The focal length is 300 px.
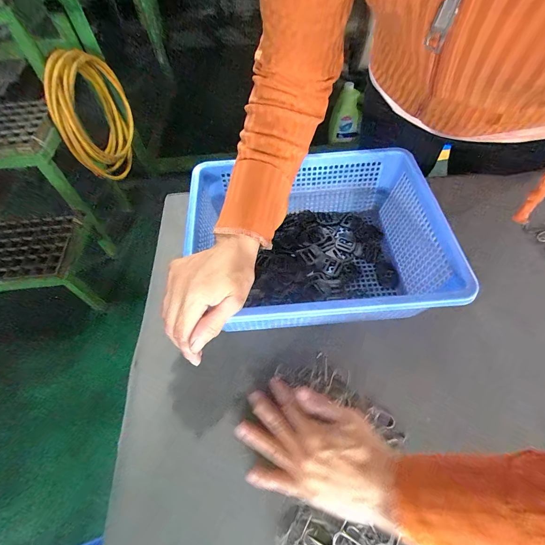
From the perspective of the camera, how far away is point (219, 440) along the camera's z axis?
32.4 centimetres

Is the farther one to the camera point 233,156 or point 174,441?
point 233,156

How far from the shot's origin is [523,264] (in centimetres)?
43.9

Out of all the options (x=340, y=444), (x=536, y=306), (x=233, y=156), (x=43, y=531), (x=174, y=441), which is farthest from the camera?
(x=233, y=156)

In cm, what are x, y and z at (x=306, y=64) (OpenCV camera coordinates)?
(3.4, -21.0, 30.1)

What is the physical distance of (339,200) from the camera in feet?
1.55

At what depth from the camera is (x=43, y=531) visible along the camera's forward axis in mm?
641

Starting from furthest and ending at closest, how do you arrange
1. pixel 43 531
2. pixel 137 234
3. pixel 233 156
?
pixel 233 156 > pixel 137 234 > pixel 43 531

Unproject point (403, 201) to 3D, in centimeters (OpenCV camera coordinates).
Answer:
(18.1, -9.9, 41.6)

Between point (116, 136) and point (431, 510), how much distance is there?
143.3cm

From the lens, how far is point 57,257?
90.8 centimetres

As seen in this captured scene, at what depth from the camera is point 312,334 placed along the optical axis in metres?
0.38

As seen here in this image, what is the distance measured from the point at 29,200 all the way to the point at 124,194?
484 millimetres

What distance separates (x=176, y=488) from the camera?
0.30 metres

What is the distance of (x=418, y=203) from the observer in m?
0.38

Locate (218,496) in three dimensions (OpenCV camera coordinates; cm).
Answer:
(-5.4, 22.3, 30.0)

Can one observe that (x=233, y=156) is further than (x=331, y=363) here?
Yes

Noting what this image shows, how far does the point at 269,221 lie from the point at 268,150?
2.97 inches

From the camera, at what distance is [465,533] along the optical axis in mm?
195

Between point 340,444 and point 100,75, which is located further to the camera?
point 100,75

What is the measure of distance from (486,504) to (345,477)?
0.332 ft

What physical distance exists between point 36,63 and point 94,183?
39.0 centimetres

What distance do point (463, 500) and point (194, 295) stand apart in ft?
0.80
